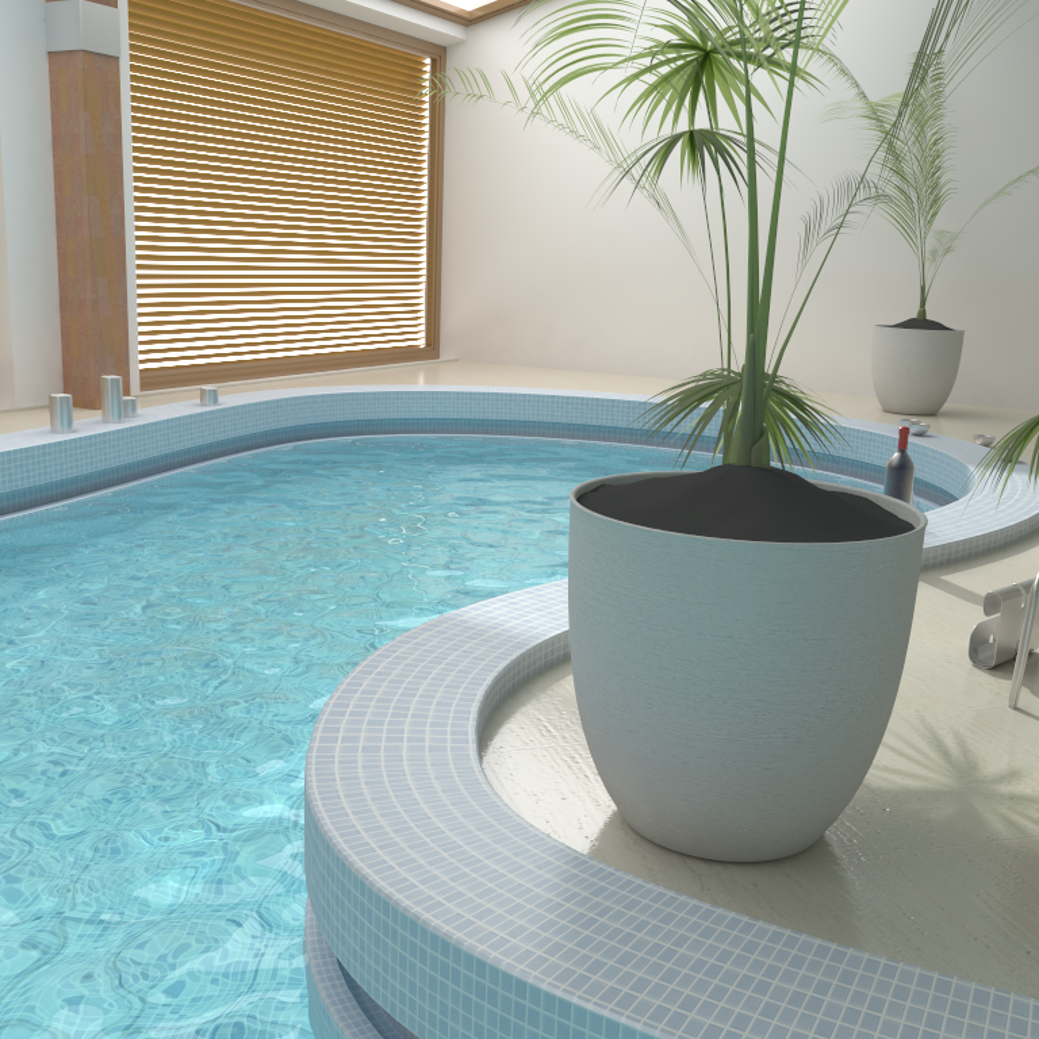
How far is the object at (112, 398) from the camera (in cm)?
672.0
